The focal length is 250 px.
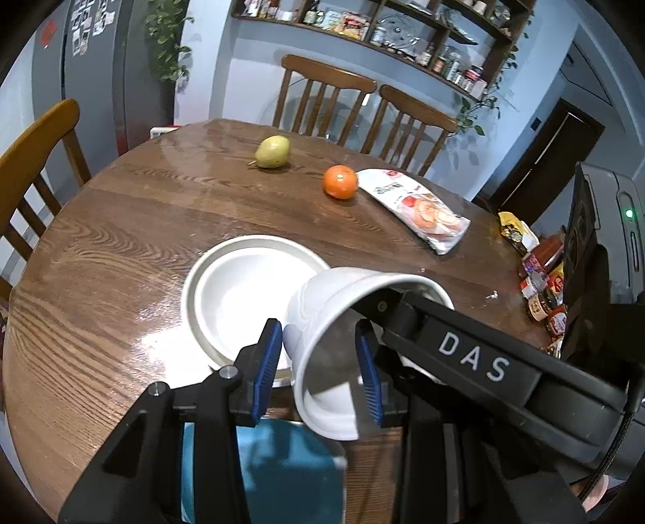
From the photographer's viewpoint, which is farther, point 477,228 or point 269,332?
point 477,228

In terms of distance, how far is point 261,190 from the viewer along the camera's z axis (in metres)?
0.359

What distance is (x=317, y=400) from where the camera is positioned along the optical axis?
4.26 inches

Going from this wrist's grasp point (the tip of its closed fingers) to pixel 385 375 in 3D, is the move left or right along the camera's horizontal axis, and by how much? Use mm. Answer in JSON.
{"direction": "right", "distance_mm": 21}

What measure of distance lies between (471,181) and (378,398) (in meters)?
1.703

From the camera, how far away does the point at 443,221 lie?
373mm

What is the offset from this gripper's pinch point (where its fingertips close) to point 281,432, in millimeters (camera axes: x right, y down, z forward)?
(-31, 88, 17)

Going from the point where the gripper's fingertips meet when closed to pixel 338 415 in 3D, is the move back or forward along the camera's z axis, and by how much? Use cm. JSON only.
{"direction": "back", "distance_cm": 2.6}

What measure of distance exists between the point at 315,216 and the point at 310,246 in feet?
0.206

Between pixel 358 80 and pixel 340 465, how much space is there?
1174mm

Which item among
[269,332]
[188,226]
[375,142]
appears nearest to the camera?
[269,332]

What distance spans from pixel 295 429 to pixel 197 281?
0.472 feet

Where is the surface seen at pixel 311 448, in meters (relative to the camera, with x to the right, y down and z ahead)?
(-0.009, 0.136, 0.145)

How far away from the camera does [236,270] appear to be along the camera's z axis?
0.729 feet

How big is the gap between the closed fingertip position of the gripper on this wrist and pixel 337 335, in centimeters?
1.1

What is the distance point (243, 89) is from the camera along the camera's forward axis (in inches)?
40.90

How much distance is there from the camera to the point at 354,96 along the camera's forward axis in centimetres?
102.2

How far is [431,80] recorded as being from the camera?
2.988 ft

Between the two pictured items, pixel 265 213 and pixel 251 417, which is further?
pixel 265 213

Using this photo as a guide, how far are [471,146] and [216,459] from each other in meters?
1.628

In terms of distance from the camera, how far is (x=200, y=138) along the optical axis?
406mm

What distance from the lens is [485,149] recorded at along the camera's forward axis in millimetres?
1152

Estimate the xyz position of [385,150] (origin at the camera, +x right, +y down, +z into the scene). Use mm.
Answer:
(304, -561, 1105)

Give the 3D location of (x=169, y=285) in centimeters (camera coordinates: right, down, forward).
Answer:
(-16.4, 2.4, 22.6)

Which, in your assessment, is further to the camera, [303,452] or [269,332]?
[303,452]

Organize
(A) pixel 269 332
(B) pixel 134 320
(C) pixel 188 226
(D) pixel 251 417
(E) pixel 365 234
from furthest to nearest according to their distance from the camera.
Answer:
1. (E) pixel 365 234
2. (C) pixel 188 226
3. (B) pixel 134 320
4. (A) pixel 269 332
5. (D) pixel 251 417
